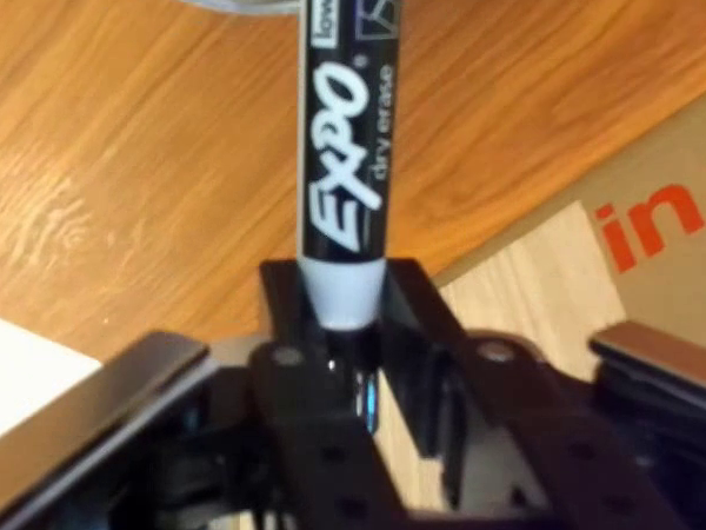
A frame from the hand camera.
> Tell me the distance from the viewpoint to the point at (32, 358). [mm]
Approximately 1541 mm.
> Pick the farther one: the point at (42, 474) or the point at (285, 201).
The point at (285, 201).
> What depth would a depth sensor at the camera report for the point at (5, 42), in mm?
Approximately 287 mm.
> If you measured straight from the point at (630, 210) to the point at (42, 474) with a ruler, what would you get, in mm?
Approximately 281 mm.
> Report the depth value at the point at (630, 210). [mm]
Approximately 337 mm.
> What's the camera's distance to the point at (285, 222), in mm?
Approximately 363 mm.
